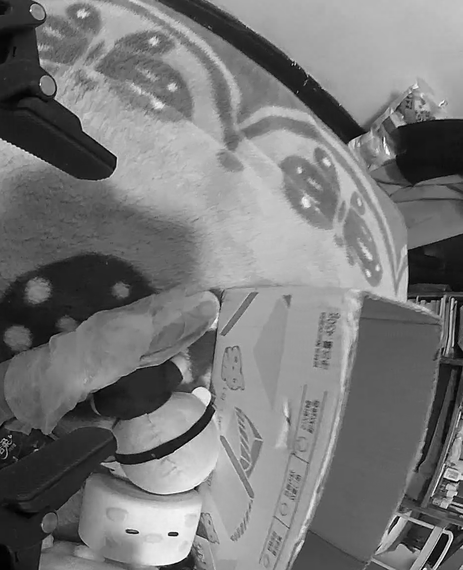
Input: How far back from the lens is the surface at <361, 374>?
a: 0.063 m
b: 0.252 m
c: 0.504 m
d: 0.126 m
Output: b
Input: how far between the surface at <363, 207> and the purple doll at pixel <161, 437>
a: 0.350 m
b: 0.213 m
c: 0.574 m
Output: a
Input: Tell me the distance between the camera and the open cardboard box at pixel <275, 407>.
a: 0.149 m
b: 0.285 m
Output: a
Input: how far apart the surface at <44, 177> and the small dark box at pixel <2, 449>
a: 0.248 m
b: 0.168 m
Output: b
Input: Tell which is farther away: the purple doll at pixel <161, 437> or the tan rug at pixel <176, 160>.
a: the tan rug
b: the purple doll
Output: a
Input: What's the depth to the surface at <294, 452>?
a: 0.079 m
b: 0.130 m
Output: b
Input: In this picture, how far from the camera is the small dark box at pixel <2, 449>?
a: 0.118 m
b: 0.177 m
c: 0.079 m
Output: a
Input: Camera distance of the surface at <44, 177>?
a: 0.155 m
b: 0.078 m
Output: a
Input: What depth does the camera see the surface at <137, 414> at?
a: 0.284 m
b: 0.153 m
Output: b
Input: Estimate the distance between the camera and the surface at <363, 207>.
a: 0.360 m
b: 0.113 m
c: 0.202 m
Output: a
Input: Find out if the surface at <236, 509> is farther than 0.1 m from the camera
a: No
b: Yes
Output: b
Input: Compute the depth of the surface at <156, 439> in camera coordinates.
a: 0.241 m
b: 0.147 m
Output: b
